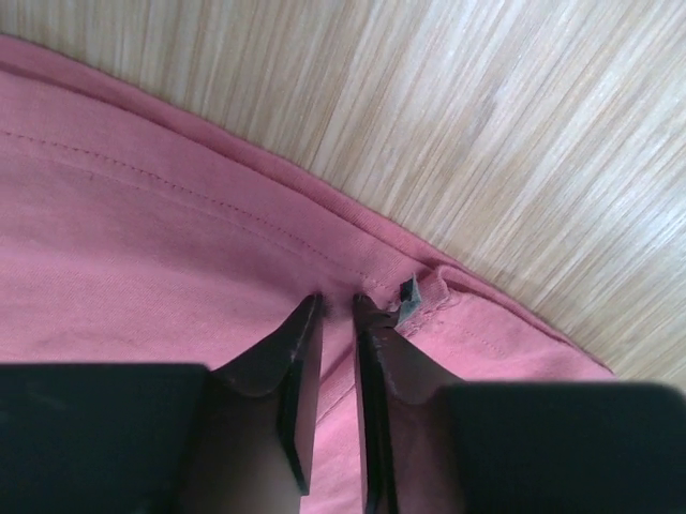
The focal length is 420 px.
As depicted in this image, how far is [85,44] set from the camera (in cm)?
10.1

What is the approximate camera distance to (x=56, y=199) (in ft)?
0.383

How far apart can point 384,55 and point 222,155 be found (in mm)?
50

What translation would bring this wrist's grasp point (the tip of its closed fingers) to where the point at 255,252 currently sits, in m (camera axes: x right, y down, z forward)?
(-0.025, -0.019, -0.017)

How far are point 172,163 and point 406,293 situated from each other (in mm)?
83

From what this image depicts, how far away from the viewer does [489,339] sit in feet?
0.515

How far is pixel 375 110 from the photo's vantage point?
0.112m

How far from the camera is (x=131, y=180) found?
116mm

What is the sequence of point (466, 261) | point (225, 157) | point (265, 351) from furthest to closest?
point (466, 261) → point (225, 157) → point (265, 351)

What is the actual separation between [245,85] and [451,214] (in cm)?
7.1

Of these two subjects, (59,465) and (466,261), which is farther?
(466,261)

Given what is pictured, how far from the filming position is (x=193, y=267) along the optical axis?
0.439 feet

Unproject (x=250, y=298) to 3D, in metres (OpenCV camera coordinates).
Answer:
(-0.032, 0.014, 0.142)

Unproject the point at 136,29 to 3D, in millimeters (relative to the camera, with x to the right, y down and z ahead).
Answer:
(-50, -54, 100)

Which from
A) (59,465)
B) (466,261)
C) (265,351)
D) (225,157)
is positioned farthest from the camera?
(466,261)

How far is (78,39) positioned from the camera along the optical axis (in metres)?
0.100

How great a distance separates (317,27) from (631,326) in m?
0.159

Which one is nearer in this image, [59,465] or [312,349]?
[59,465]

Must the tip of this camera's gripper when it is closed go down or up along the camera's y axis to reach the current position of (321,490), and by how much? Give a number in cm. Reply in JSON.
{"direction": "down", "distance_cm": 10.5}

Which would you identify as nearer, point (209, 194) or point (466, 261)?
point (209, 194)

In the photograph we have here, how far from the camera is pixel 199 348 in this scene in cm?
15.7

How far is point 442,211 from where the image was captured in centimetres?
13.1

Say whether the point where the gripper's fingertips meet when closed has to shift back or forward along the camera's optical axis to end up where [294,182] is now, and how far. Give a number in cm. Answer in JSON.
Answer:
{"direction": "back", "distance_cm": 2.9}

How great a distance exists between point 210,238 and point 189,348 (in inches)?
2.04

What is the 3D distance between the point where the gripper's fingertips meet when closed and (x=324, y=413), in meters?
0.055

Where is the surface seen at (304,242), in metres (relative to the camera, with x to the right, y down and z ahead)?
(-0.012, -0.004, 0.132)

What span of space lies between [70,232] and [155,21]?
2.57 inches
